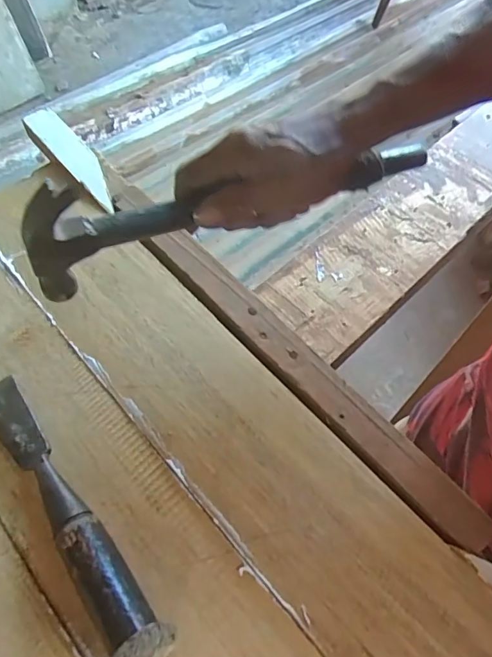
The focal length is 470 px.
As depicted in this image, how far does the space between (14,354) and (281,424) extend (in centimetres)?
23.6

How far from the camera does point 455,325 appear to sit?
1491 millimetres

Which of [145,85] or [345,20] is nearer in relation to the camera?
[145,85]

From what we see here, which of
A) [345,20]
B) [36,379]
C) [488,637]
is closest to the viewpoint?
[488,637]

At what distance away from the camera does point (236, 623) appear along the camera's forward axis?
31.0cm

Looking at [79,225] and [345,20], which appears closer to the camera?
[79,225]

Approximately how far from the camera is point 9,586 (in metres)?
0.327

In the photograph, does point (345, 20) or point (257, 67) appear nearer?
point (257, 67)

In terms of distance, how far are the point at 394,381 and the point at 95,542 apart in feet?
3.781

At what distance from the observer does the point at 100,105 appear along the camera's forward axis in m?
1.504

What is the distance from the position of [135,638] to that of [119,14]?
281.3 centimetres

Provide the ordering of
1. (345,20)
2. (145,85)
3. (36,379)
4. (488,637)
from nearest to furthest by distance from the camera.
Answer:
1. (488,637)
2. (36,379)
3. (145,85)
4. (345,20)

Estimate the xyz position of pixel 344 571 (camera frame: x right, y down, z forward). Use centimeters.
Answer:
(6.6, 16.2, 31.9)

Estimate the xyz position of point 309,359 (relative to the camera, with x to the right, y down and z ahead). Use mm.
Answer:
(54, 27, 403)

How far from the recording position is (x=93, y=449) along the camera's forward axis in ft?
1.215

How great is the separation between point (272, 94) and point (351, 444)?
163.0 cm

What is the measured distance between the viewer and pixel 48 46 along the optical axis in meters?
2.122

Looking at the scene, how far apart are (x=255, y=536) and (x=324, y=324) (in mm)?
202

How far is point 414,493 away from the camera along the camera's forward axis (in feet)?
1.125

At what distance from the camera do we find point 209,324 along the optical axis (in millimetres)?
424

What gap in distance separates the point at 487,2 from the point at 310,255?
24.8cm

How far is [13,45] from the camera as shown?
1.846 metres

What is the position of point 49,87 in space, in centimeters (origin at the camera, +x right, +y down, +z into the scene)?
(-84.5, -103.4, 203.2)
